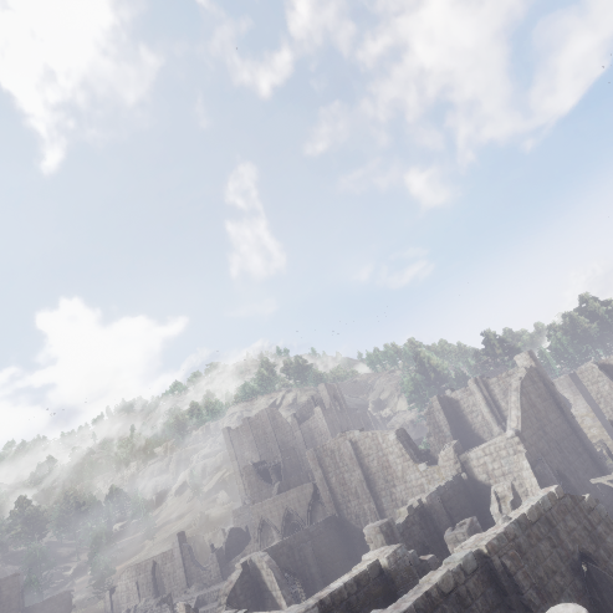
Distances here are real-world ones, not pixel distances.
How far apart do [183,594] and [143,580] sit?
8053mm

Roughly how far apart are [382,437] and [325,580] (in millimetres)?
12541

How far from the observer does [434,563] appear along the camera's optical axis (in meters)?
16.7

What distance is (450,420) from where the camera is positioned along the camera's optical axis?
1542 inches

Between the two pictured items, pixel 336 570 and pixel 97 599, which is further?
pixel 97 599

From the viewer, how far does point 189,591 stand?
1850 inches

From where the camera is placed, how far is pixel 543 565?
1360cm

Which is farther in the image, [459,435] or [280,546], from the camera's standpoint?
[459,435]

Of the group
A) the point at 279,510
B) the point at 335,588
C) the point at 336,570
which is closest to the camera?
the point at 335,588

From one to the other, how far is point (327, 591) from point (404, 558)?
348 centimetres

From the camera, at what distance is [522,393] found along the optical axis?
30.3m

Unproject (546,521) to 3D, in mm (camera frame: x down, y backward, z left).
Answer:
(7751, -14780, -8599)

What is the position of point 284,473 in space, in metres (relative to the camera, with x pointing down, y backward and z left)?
(23.69, -57.26, 3.21)

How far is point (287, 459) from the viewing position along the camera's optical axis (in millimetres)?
59569

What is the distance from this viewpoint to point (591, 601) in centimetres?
1385

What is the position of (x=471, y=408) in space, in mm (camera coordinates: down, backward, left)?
(9692, -38199, -15540)

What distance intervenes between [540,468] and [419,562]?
43.9ft

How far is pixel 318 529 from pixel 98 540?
67.4m

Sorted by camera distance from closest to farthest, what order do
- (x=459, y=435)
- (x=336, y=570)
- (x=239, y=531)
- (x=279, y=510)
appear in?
1. (x=336, y=570)
2. (x=459, y=435)
3. (x=279, y=510)
4. (x=239, y=531)

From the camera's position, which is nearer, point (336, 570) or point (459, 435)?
point (336, 570)

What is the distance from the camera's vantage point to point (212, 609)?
3969 centimetres

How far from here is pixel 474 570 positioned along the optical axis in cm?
1203

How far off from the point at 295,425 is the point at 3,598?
146 ft
